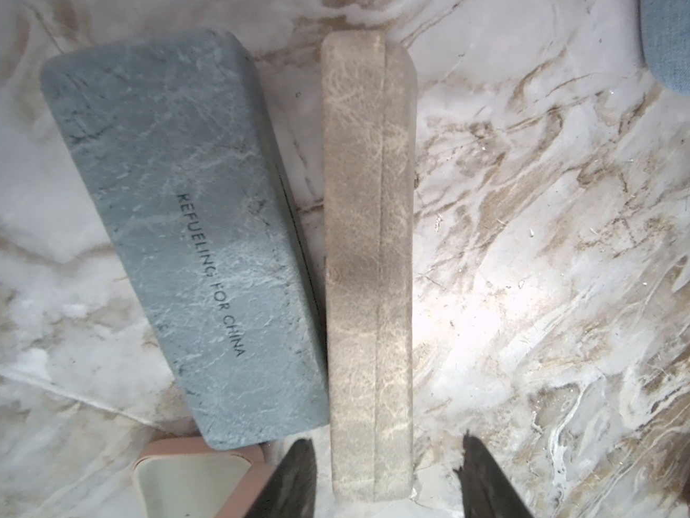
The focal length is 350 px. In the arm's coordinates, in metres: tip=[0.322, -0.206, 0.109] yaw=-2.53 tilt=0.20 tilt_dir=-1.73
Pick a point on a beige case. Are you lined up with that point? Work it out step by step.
Beige case: at (366, 255)
Going straight down, the gripper lands at: (377, 378)
Error right in the picture ≈ -0.003 m
Error up in the picture ≈ 0.043 m
Picture right, in the arm's axes = (cos(yaw), sin(yaw)) = (cos(-2.53), sin(-2.53)) = (-0.819, -0.574)
Picture up, in the arm's axes = (-sin(yaw), cos(yaw)) = (0.574, -0.819)
Move = error right × picture right + error up × picture up = -0.003 × (-0.819, -0.574) + 0.043 × (0.574, -0.819) = (0.027, -0.033) m
Target = tip + move = (0.322, -0.206) + (0.027, -0.033) = (0.349, -0.239) m
Length of the move = √(0.027² + (-0.033)²) = 0.043 m
Lined up (within 0.02 m)? 0.043 ≥ 0.02, so no
